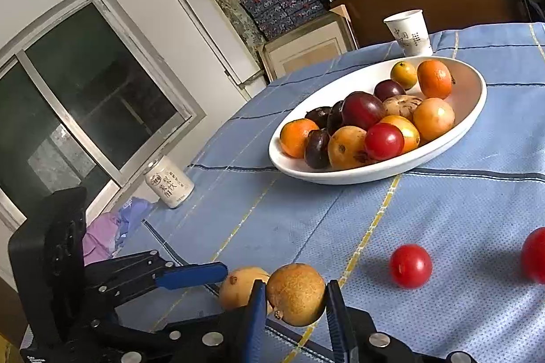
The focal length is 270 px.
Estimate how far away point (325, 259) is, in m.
0.208
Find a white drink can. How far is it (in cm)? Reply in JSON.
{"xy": [169, 181], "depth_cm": 43.6}
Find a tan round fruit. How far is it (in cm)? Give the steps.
Pixel: (242, 285)
Opposite edges: (221, 306), (257, 266)
Size in pixels = sqrt((257 - 221)^2 + (306 - 266)^2) = 54 px
True size: about 4.0 cm
Depth = focal length * true size / size in pixels = 270 * 4.0 / 54 = 20.0 cm
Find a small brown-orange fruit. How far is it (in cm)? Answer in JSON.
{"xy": [298, 294], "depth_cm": 11.2}
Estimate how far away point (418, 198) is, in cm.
19.9
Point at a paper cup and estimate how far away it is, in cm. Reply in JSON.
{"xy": [411, 33], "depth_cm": 34.7}
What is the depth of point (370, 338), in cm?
7.9
